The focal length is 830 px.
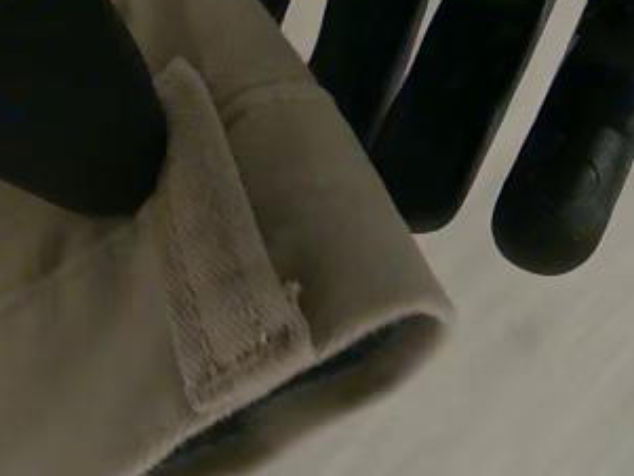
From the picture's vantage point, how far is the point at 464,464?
510 millimetres

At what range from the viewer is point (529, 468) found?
0.503 m

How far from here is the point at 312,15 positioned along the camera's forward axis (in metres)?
0.602

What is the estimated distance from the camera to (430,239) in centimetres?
54.5

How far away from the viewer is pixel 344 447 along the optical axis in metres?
0.524

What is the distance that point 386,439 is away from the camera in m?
0.521

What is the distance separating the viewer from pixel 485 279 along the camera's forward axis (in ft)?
1.747
